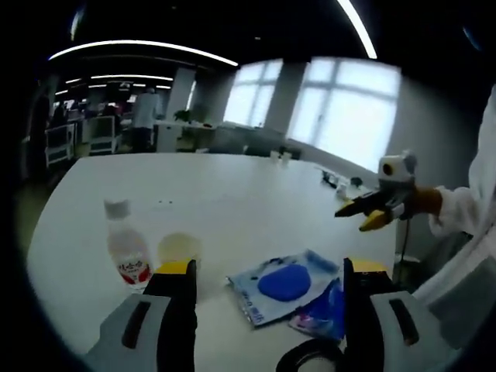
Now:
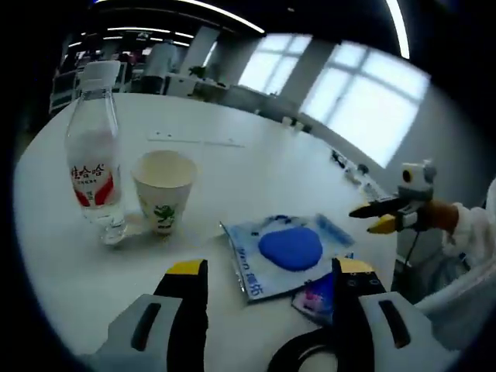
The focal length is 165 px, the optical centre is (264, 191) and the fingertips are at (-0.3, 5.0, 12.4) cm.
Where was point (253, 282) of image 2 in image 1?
[256, 313]
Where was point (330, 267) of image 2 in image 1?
[317, 293]
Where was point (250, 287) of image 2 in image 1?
[254, 316]
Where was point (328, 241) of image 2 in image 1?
[315, 272]
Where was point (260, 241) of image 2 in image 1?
[259, 283]
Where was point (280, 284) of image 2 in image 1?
[277, 311]
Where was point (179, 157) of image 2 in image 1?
[185, 237]
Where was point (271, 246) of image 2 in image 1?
[268, 285]
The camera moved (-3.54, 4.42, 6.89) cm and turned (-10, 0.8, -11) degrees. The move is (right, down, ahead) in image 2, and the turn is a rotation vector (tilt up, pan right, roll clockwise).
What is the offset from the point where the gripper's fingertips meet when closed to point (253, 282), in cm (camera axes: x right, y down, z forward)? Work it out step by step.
Match in image 1: (256, 313)
Lens distortion: too large to triangulate
Depth ≈ 16.2 cm
Right of the camera ≈ -1.1 cm
Down from the camera ≈ 10.1 cm
From the fingertips = (right, down, depth) - fingertips = (-1.1, 10.1, 16.2) - (-0.3, 5.0, 12.4) = (-0.8, 5.1, 3.8) cm
If I closed now, would that point be between the fingertips? no
